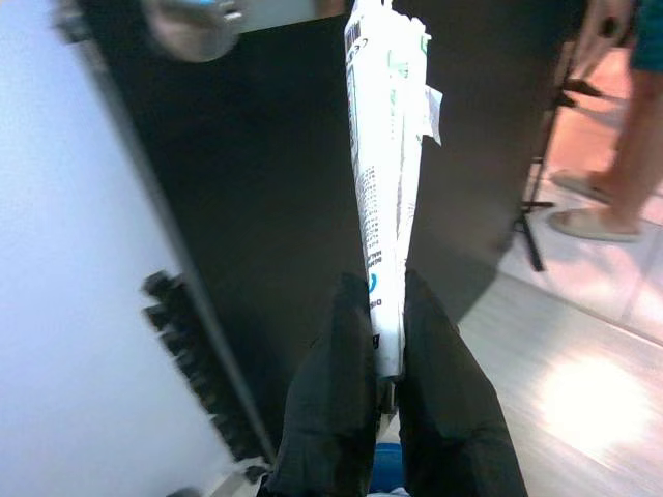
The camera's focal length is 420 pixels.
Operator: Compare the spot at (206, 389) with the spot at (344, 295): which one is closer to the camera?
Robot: the spot at (344, 295)
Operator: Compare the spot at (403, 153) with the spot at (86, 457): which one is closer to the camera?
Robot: the spot at (403, 153)
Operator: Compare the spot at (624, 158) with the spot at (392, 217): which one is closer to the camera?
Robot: the spot at (392, 217)
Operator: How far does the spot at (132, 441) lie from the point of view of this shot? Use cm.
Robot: 56.6 cm
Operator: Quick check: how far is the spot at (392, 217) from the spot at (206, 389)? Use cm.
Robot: 58.6 cm
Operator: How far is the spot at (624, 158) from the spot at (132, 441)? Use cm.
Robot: 141.2 cm
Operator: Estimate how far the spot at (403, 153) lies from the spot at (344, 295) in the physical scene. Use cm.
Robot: 4.1 cm
